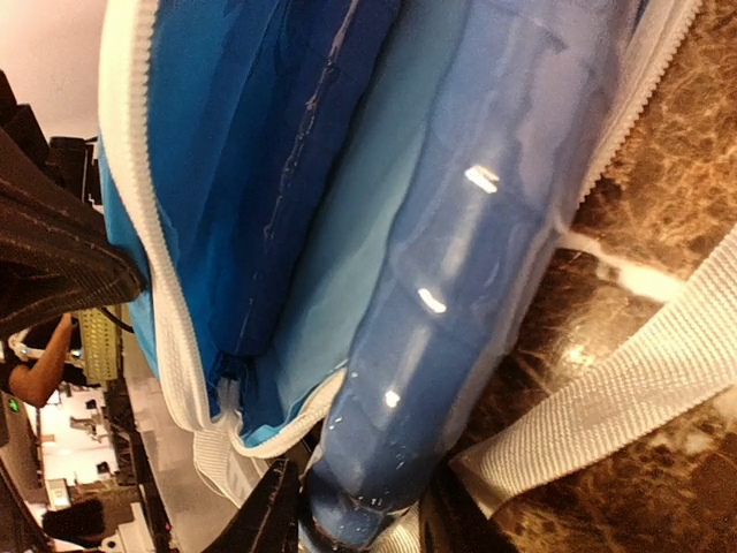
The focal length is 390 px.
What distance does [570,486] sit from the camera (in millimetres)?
67

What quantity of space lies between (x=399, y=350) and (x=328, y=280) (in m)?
0.047

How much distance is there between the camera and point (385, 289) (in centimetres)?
6.3

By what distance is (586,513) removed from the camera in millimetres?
63

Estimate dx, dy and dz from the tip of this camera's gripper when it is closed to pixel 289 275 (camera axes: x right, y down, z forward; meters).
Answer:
(-0.020, -0.052, 0.020)

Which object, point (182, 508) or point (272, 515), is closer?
point (272, 515)

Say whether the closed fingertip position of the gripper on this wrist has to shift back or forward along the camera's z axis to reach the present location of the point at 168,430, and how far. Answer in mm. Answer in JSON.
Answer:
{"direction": "forward", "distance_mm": 273}

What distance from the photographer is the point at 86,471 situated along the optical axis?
239.1 cm

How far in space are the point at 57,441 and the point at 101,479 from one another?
1.685 feet

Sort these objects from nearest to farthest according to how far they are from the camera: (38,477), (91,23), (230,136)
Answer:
(230,136) → (91,23) → (38,477)

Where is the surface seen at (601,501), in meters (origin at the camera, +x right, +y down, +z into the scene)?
(0.050, 0.046, 0.061)

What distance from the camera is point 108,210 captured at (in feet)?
0.239

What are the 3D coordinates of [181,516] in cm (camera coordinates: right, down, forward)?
(-21.5, 29.1, 38.7)

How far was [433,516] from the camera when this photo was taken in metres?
0.068

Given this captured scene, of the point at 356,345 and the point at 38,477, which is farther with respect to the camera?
the point at 38,477

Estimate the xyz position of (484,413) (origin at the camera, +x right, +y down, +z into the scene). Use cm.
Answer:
(2.9, 3.2, 8.5)

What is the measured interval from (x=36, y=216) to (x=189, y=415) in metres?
0.071

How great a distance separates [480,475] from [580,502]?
2.7cm

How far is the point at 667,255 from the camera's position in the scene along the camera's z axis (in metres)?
0.054

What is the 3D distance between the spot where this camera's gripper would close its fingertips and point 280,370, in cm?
4.3

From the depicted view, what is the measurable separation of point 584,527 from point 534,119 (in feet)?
0.263

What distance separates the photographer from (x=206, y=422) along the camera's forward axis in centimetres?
11.3

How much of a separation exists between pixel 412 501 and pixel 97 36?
0.675m

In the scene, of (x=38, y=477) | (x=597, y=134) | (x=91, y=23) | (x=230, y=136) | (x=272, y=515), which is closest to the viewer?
(x=597, y=134)

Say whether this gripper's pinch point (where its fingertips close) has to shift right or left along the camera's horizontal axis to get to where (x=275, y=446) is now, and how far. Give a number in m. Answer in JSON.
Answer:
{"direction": "left", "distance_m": 0.025}

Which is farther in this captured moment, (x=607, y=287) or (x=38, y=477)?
(x=38, y=477)

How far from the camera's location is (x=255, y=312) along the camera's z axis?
0.114 m
